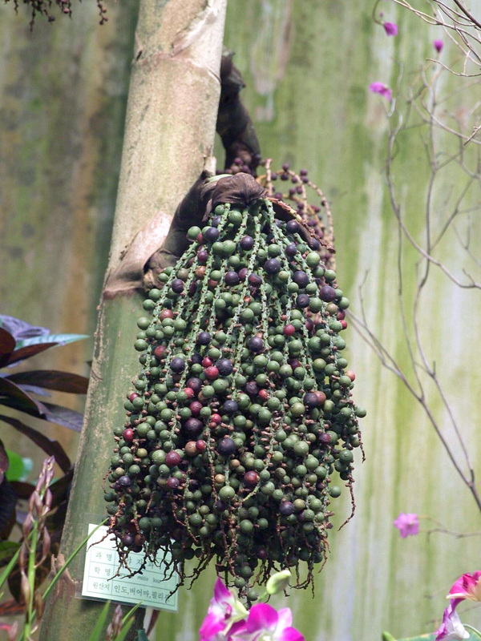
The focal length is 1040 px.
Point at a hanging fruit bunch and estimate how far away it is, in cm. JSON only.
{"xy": [236, 398], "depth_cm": 125.3}
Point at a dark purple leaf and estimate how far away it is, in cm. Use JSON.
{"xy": [52, 380], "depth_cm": 179.0}
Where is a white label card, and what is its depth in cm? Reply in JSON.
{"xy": [123, 582], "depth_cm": 142.2}
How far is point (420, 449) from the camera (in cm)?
222.8
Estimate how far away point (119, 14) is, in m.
2.315
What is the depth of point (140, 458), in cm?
127.7
